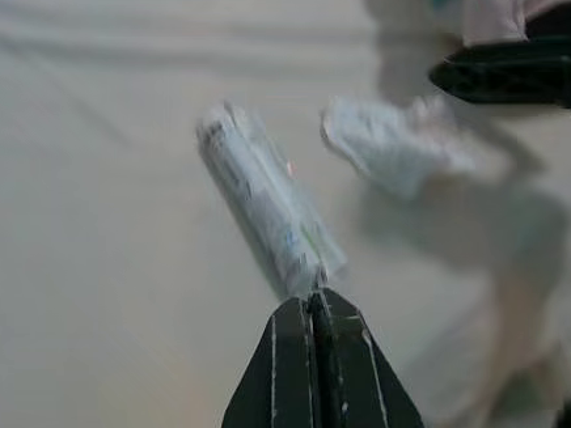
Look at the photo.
How much more depth does pixel [514, 220] have than pixel [122, 317]? Approx. 40 millimeters.
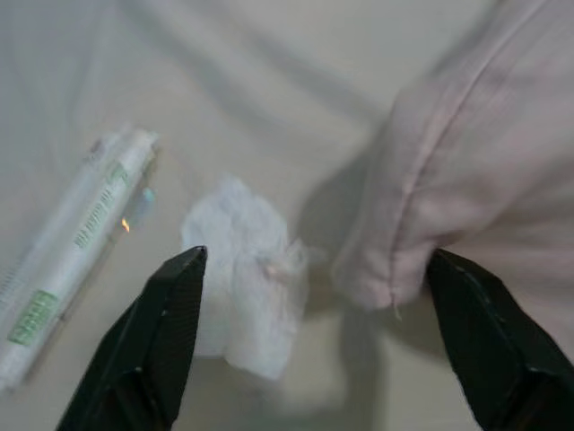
How much more depth does pixel [264, 287] have than pixel [390, 177]? Approx. 75 millimeters.
